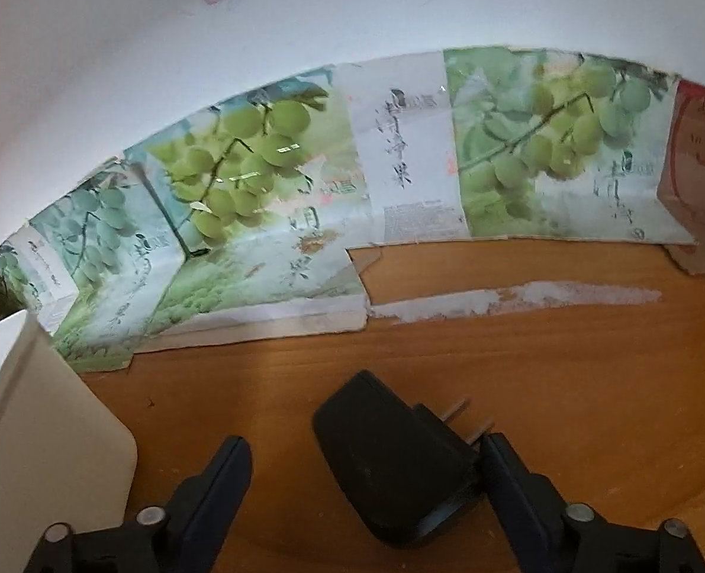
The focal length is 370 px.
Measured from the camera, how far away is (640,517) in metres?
0.077

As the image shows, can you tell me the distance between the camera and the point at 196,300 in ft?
0.753

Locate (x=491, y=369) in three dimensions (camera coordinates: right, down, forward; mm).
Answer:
(57, 33, 141)

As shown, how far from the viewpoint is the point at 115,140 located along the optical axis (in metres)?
0.212

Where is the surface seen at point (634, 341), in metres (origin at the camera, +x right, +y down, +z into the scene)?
(0.130, 0.020, 0.130)

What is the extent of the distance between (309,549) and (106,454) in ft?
0.321

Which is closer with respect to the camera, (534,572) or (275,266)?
(534,572)

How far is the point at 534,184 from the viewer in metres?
0.217

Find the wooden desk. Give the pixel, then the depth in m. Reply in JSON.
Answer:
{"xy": [627, 386], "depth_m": 0.116}

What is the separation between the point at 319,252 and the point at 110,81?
0.653 ft

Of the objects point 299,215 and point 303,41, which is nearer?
point 303,41

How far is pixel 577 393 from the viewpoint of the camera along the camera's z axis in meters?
0.122

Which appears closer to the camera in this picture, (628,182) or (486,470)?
(486,470)

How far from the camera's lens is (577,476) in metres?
0.097

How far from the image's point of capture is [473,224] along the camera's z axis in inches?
8.60

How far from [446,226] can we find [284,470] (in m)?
0.168

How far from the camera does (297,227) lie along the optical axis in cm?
25.9

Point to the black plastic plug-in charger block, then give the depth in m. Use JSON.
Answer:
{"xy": [399, 472], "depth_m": 0.096}

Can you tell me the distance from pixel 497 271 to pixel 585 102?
128 mm
